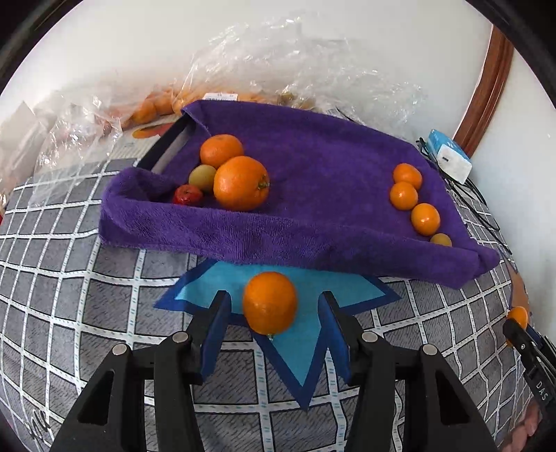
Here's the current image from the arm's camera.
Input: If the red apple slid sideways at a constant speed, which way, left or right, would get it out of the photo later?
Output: right
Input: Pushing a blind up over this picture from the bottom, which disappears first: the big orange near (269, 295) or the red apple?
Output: the big orange
